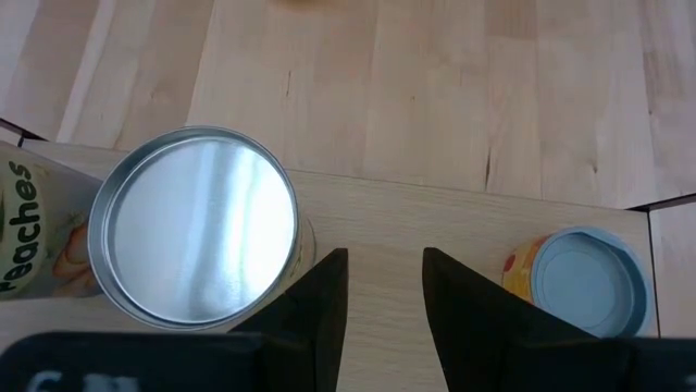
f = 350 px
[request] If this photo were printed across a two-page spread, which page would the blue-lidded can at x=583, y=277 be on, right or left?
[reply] Right.
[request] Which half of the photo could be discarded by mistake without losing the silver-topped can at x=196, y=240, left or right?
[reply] Right.
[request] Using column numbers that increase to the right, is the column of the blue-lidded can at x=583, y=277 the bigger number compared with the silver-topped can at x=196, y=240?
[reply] Yes.
